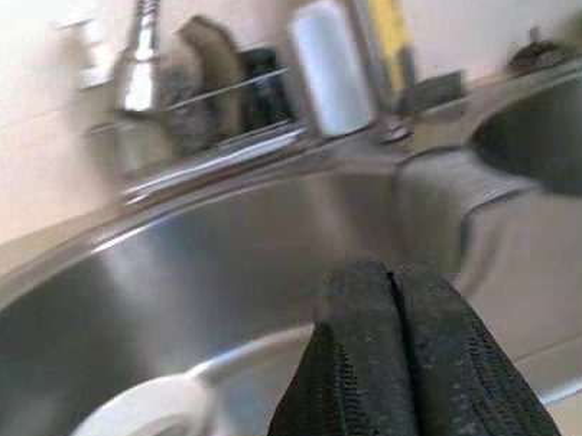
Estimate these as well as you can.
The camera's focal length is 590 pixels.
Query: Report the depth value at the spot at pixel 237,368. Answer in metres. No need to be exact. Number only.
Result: 0.55
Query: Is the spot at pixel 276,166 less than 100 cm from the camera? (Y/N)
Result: Y
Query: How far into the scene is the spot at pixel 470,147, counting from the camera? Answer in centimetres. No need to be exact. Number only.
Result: 46
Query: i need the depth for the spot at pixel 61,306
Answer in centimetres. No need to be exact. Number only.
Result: 50
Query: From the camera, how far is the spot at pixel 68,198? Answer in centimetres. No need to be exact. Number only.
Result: 63
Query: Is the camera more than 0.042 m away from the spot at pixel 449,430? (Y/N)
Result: Y
